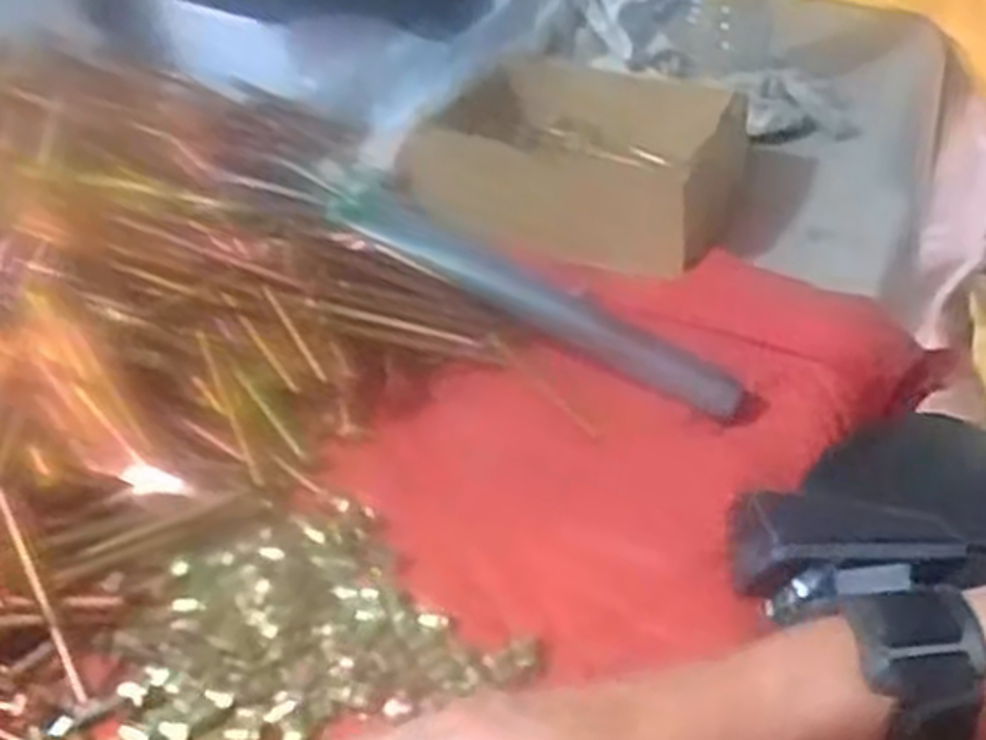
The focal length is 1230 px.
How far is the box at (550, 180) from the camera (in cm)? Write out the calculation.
Edges: (406, 142), (740, 196)
Actual size ~ 21.5 cm
Apparent size = sqrt((740 - 406)**2 + (196 - 142)**2) = 338 px
Distance = focal length * actual size / apparent size = 1230 * 21.5 / 338 = 78.2 cm
